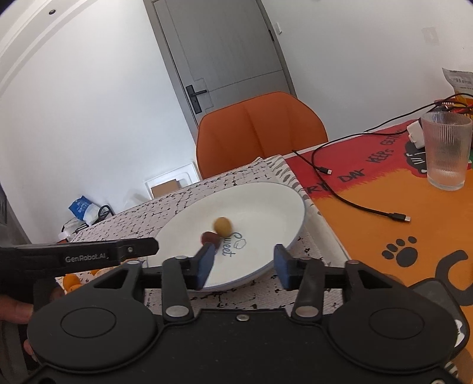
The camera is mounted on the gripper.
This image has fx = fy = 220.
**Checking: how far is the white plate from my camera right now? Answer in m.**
0.298 metres

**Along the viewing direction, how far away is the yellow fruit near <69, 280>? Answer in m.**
0.272 metres

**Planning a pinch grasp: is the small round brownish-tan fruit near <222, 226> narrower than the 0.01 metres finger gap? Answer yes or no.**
no

